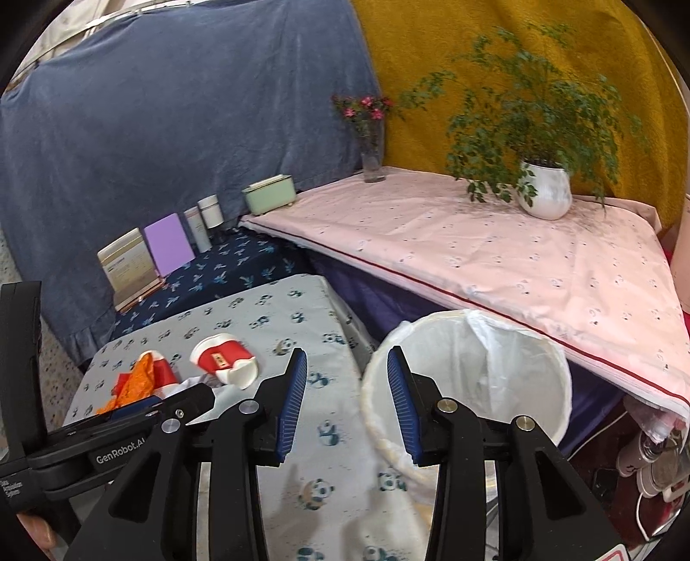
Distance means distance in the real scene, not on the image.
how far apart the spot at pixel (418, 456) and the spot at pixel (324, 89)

Approximately 131.0 centimeters

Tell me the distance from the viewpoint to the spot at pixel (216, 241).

Approximately 104.6 centimeters

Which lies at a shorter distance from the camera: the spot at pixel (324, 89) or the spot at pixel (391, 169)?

The spot at pixel (324, 89)

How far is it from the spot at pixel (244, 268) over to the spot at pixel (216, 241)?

Approximately 37.2 centimeters

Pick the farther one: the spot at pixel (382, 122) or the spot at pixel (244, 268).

The spot at pixel (382, 122)

